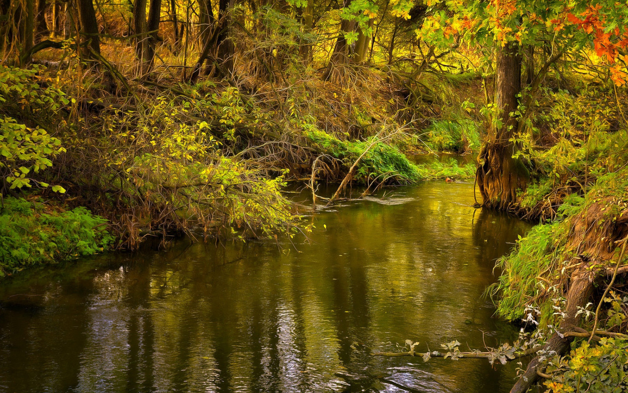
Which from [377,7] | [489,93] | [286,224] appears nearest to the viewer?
[377,7]

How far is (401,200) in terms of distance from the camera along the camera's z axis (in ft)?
46.6

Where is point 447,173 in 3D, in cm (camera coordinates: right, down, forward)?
(331, -58, 1687)

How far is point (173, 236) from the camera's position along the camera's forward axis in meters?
10.6

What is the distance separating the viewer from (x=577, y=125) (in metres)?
11.0

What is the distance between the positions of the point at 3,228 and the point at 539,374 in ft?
22.0

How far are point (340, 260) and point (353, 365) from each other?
3.56 meters

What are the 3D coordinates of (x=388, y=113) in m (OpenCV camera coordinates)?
(2.14, -2.38, 19.44)

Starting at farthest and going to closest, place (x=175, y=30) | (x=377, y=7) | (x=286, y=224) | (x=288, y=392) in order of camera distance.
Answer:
(x=175, y=30) → (x=286, y=224) → (x=377, y=7) → (x=288, y=392)

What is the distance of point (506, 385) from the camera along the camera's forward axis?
5889 millimetres

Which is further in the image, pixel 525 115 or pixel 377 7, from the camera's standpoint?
pixel 525 115

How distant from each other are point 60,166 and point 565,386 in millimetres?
7642

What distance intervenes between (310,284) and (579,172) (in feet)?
17.7

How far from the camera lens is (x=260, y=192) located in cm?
997

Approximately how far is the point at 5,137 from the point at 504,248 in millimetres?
7038

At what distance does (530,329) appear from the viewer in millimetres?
7209

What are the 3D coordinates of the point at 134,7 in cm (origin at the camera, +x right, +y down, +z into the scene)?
(-398, -419, 1523)

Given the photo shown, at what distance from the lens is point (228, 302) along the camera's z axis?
788 cm

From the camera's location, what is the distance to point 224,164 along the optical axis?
33.2 feet

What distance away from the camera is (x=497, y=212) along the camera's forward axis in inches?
510

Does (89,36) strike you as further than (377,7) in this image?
Yes

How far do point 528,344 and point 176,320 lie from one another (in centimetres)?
379

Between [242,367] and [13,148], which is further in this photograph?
[13,148]
